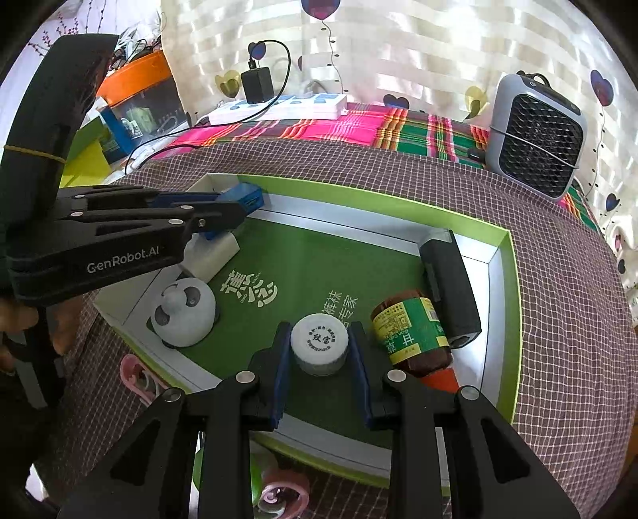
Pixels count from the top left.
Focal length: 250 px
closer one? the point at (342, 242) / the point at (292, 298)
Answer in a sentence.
Looking at the point at (342, 242) and the point at (292, 298), the camera sits closer to the point at (292, 298).

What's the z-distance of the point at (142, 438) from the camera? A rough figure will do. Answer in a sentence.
The point at (142, 438) lies at roughly 43 millimetres from the camera.

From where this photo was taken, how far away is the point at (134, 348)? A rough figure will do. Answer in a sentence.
Measured from the camera, the point at (134, 348) is 94 millimetres away.

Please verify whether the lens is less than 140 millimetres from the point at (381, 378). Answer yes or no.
yes

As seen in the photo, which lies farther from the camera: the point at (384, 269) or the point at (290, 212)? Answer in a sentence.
Checking the point at (384, 269) against the point at (290, 212), the farther from the camera turns out to be the point at (290, 212).

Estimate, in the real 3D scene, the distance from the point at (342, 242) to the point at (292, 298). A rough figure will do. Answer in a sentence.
Between the point at (342, 242) and the point at (292, 298), the distance is 52 millimetres.

